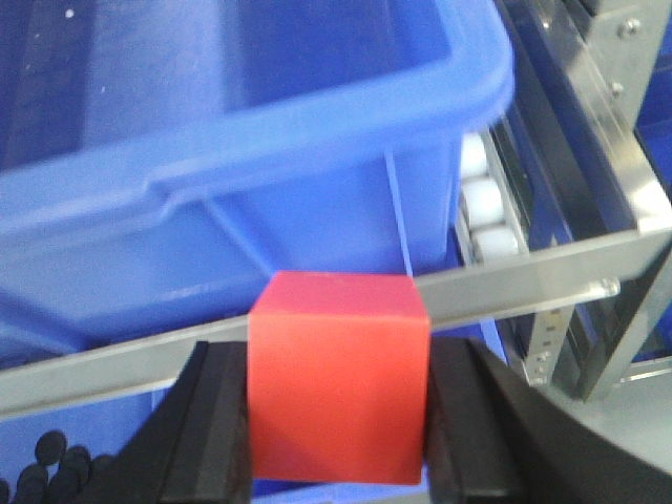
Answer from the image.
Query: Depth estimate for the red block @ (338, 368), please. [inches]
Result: ~3.8 inches
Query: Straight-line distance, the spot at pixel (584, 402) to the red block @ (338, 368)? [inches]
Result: ~46.1 inches
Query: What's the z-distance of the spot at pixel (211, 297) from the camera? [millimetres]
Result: ~292 millimetres
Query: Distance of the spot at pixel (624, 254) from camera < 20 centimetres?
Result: no
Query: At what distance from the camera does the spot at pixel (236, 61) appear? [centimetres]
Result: ~41.6 centimetres
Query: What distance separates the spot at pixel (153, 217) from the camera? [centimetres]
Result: ~17.9 centimetres
